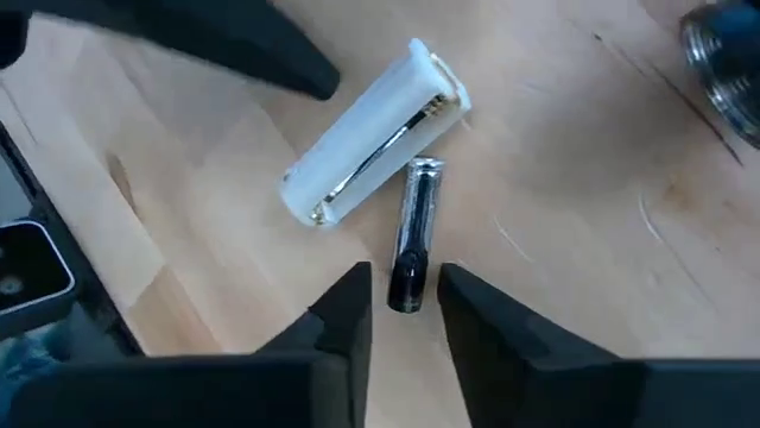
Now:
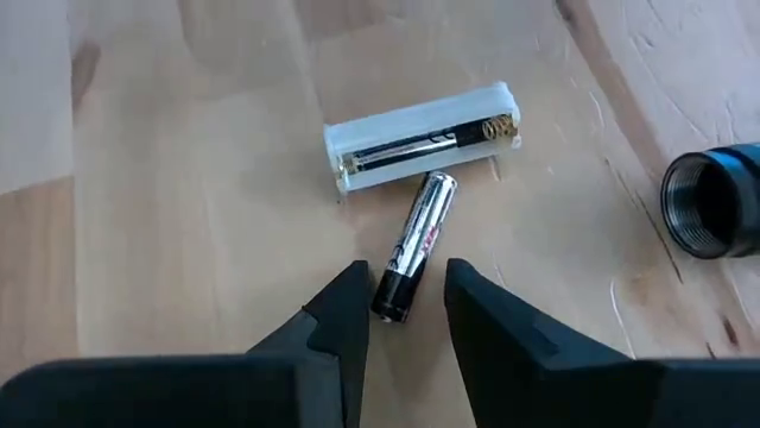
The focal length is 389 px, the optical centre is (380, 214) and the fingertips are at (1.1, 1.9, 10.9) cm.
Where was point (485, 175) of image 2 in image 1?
[462, 133]
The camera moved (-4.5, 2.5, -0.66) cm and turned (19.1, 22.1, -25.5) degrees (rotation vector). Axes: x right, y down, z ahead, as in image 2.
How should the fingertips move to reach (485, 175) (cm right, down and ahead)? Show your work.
In image 1: (462, 133)
Lens distortion: small
With the camera's turn undone = (462, 133) rotated by (-19.1, -22.1, 25.5) degrees = (311, 271)
Shift in x = 311 - 485 = -174 px
Pixels from centre = 311 - 380 = -69 px
Depth = (focal length * move right - pixels from centre * move ahead) / shift = (389 * (-4.5) - (-69) * (-0.66)) / (-174) = (-1750.5 - 45.54) / (-174) = -1796.04 / (-174) = 10.3 cm
Right of the camera = (x - centre x) * depth / focal length = (485 - 380) * 10.3 / 389 = 2.8 cm
Down from the camera = (y - centre y) * depth / focal length = (175 - 214) * 10.3 / 389 = -1.0 cm
From the fingertips = (right, down, depth) - fingertips = (2.8, -1.0, 10.3) - (1.1, 1.9, 10.9) = (1.7, -2.9, -0.6) cm
Between the fingers? no
